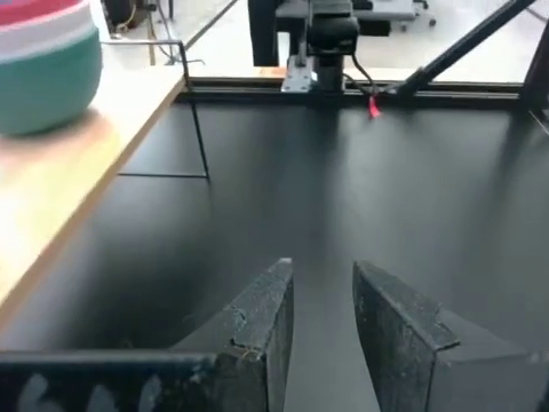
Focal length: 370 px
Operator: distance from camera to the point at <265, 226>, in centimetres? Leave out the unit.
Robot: 43.7
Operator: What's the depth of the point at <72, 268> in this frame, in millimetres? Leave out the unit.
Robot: 402
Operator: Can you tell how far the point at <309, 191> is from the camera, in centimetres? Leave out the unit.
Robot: 48.1
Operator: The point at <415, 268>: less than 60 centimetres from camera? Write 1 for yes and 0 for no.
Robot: 1
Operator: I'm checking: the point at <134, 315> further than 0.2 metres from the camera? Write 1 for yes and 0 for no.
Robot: 1
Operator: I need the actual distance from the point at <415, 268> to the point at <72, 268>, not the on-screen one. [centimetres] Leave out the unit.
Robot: 36.3
